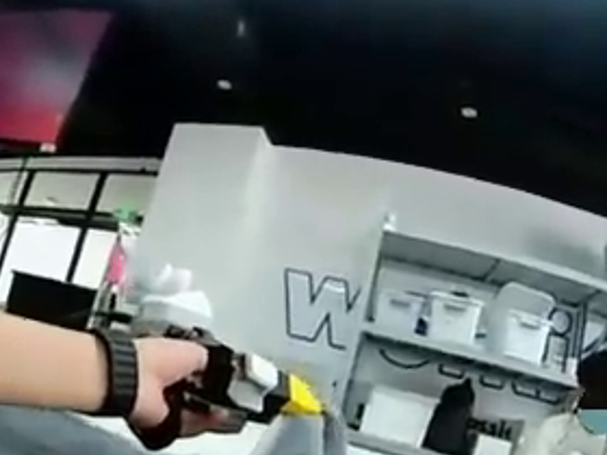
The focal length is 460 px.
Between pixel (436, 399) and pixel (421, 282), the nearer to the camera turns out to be pixel (436, 399).
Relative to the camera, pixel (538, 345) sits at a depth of two hundred thirteen centimetres.
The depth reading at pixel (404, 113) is three hundred three centimetres.
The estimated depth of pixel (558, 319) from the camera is two hundred seventy-seven centimetres.
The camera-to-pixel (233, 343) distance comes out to two hundred ninety-three centimetres.
